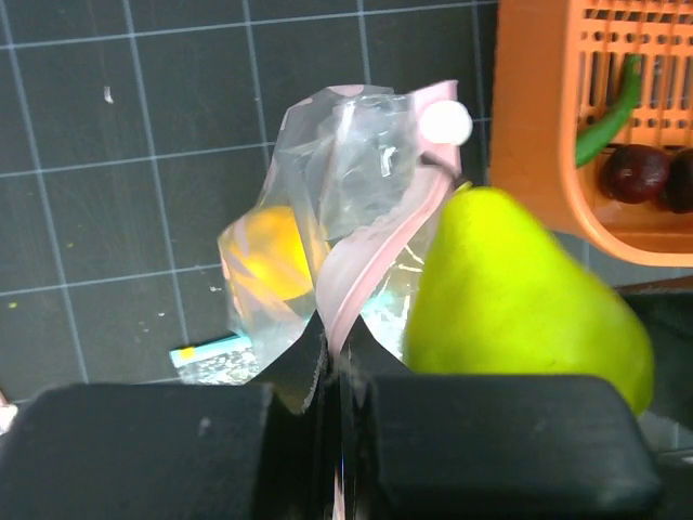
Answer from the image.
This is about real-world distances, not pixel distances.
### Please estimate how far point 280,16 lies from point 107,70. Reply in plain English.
0.163 m or so.

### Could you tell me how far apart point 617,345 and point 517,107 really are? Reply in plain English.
About 0.271 m.

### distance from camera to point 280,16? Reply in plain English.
I'd say 0.383 m.

